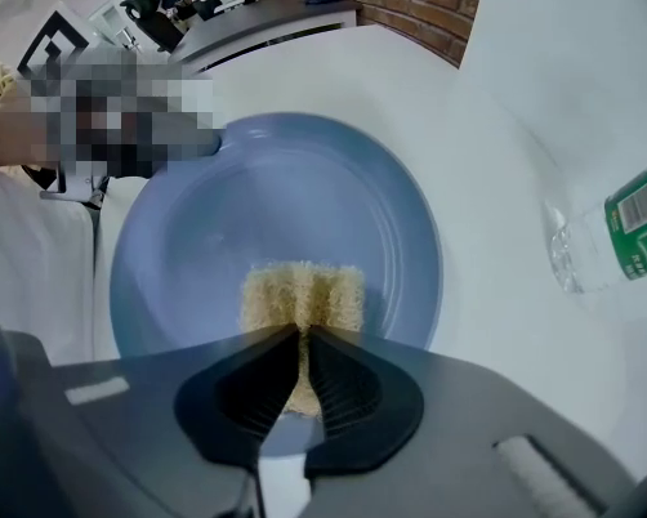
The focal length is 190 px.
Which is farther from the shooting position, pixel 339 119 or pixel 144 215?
pixel 339 119

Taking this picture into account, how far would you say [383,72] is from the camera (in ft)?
0.65

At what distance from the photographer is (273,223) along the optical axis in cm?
15.3

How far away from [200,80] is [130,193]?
270mm

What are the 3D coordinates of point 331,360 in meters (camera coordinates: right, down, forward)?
(0.004, 0.047, 0.087)

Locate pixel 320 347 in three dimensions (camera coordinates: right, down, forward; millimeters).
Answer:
(-1, 45, 96)

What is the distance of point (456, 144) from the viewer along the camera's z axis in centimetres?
15.9

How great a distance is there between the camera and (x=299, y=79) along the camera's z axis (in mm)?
207

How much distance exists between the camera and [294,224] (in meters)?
0.15

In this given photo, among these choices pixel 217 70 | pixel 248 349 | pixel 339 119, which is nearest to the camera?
pixel 248 349

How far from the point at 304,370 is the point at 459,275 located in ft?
0.41

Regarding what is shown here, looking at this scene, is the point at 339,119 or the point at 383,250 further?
the point at 339,119

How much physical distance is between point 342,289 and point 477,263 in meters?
0.11

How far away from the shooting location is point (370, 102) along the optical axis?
183 mm

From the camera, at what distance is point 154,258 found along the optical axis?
153 millimetres

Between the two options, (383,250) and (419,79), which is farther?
(419,79)

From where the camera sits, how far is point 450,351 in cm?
12.3

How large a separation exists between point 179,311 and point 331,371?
14.0cm

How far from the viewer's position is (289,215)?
0.15m

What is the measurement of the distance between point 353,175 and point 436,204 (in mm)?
74

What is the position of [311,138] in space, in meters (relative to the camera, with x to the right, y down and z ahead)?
(-0.009, -0.100, 0.142)

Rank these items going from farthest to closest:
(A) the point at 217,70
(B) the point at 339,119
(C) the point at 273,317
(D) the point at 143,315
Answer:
1. (A) the point at 217,70
2. (B) the point at 339,119
3. (D) the point at 143,315
4. (C) the point at 273,317

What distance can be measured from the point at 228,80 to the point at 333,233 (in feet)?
1.12
